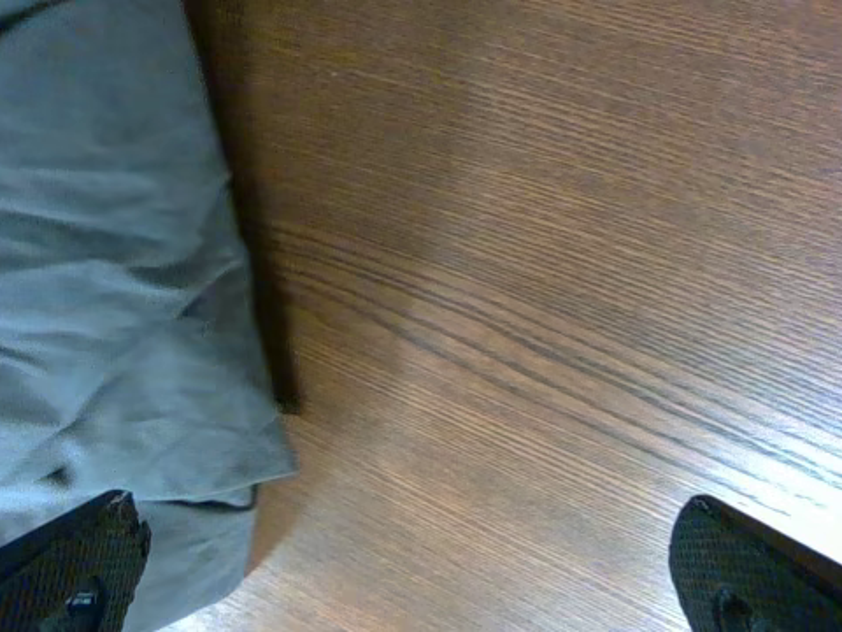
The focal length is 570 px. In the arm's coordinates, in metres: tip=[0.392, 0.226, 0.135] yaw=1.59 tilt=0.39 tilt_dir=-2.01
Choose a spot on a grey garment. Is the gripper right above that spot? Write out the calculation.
Grey garment: at (58, 380)
Spot straight below the gripper: (535, 316)
Gap right in the picture: about -0.170 m
Gap up in the picture: about -0.025 m
Picture right, in the arm's axes = (cos(yaw), sin(yaw)) = (cos(1.59), sin(1.59)) = (-0.019, 1.000)
Picture up, in the arm's axes = (-sin(yaw), cos(yaw)) = (-1.000, -0.019)
Move = gap right * picture right + gap up * picture up = -0.170 * (-0.019, 1.000) + (-0.025) * (-1.000, -0.019) = (0.028, -0.170) m
New position = tip + move = (0.392, 0.226) + (0.028, -0.170) = (0.420, 0.056) m
Length of the move = sqrt(0.028^2 + (-0.170)^2) = 0.172 m
Lined up (within 0.02 m)? 0.172 >= 0.02, so no
